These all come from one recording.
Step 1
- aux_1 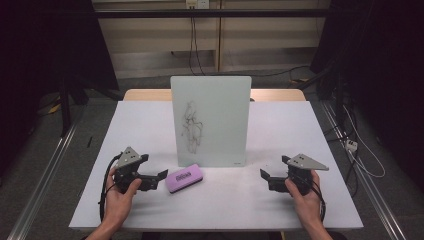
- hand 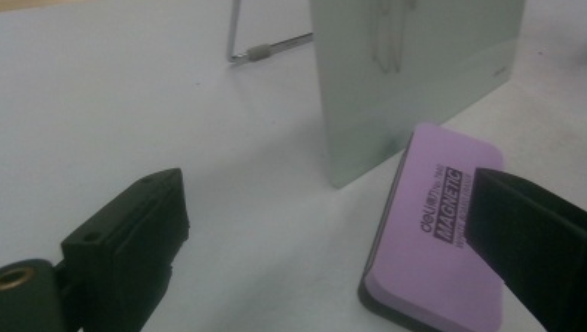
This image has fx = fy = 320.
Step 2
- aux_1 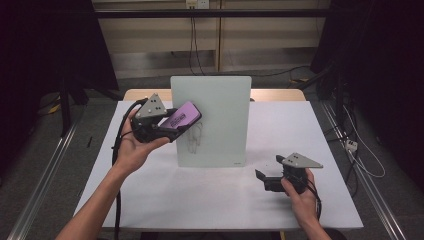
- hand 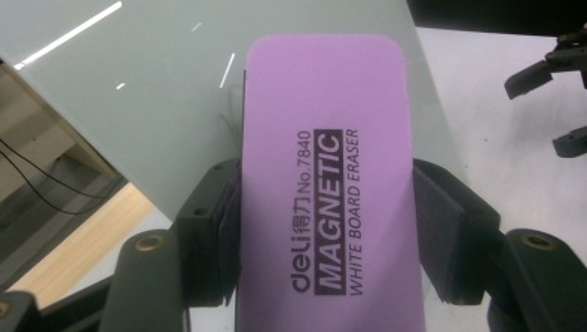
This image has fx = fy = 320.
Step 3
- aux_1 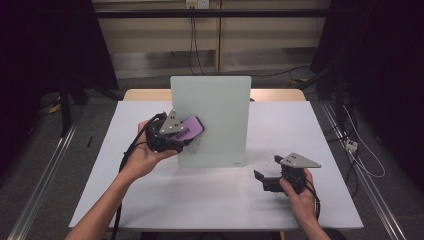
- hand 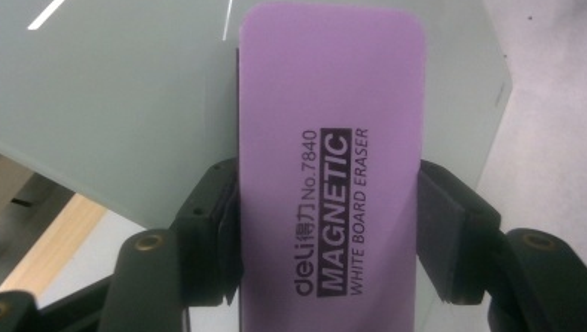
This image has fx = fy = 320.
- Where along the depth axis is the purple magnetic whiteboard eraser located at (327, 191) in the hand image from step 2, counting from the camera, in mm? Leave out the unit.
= 79
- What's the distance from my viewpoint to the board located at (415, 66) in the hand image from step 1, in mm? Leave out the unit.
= 189
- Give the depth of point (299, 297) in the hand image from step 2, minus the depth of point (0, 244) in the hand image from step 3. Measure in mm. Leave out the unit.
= -1336
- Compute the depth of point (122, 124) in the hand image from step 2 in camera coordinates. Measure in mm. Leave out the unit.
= 114
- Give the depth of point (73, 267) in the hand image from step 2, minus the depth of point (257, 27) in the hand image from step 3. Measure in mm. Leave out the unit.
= 298
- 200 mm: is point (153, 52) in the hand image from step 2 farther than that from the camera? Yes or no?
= no
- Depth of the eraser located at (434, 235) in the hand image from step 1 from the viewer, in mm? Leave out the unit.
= 140
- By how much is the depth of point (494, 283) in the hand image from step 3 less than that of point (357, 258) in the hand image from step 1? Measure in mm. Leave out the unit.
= 91
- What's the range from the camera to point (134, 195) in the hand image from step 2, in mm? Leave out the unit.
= 432
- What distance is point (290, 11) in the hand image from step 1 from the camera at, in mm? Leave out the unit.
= 336
